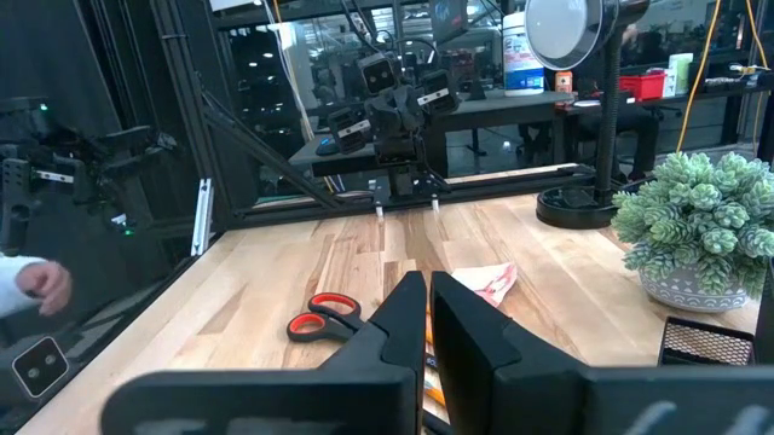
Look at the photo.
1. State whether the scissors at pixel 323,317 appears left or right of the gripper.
left
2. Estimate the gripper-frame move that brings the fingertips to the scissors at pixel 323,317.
left 3.4 inches, down 7.2 inches, forward 10.0 inches
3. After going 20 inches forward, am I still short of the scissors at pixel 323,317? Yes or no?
no
